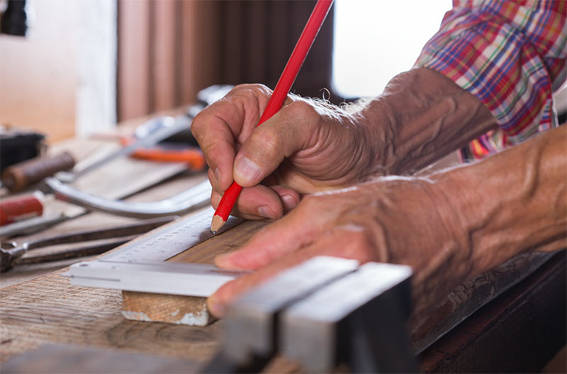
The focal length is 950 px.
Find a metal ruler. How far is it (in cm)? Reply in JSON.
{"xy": [153, 266], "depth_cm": 62.2}
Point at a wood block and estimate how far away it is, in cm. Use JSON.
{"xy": [186, 303], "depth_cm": 60.7}
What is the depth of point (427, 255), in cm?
59.8
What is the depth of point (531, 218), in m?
0.652
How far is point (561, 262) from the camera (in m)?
0.928
